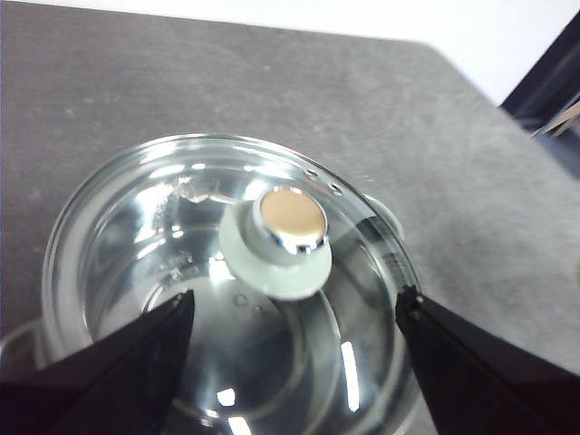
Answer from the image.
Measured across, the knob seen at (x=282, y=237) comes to 6 cm.
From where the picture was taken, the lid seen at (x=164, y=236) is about 32 cm away.
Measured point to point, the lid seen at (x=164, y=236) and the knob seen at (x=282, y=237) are 14 cm apart.
